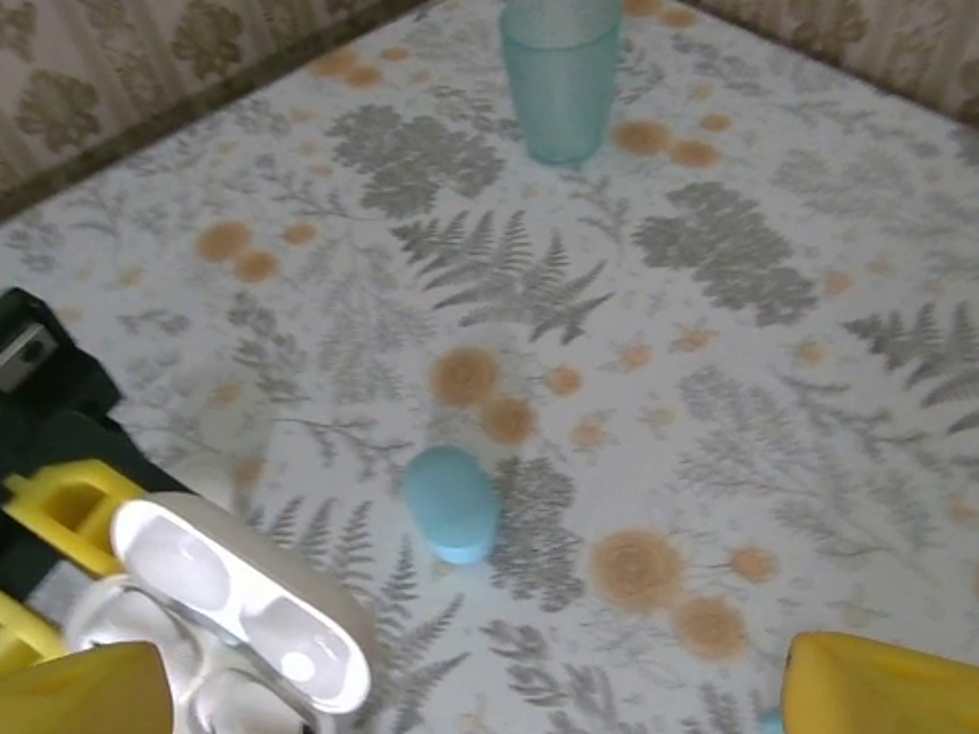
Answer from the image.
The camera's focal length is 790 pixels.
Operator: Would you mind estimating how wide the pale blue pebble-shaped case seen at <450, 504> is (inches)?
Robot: Around 1.7 in across.
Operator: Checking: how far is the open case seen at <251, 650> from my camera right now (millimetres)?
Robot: About 150 mm.
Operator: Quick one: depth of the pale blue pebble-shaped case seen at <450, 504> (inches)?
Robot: Roughly 14.7 in from the viewpoint.
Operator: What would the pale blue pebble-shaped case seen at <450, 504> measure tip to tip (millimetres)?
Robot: Around 61 mm long.
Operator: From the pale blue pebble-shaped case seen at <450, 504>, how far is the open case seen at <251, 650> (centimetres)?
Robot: Roughly 22.7 cm in a straight line.
